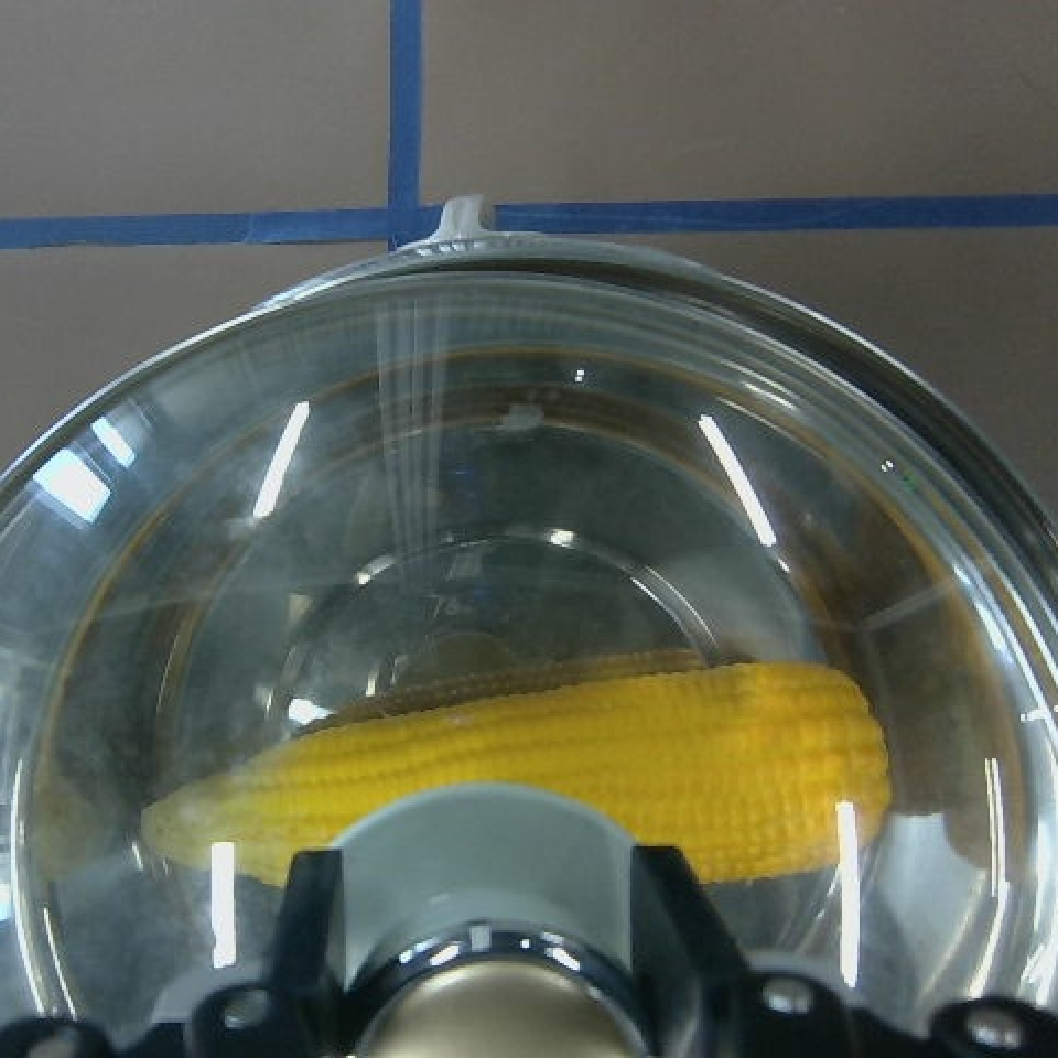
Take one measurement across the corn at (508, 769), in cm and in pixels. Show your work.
Physical size ≈ 15.7 cm
Opposite edges: (236, 769), (887, 769)
Apparent size = 887 - 236 = 651 px
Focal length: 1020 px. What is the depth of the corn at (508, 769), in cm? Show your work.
Distance = focal length × physical size / apparent size = 1020 × 15.7 / 651 = 24.6 cm
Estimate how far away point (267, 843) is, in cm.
25.1
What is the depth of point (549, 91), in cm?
32.2
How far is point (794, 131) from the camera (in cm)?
31.9
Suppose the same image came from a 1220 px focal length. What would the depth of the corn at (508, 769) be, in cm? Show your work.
Distance = focal length × physical size / apparent size = 1220 × 15.7 / 651 = 29.4 cm
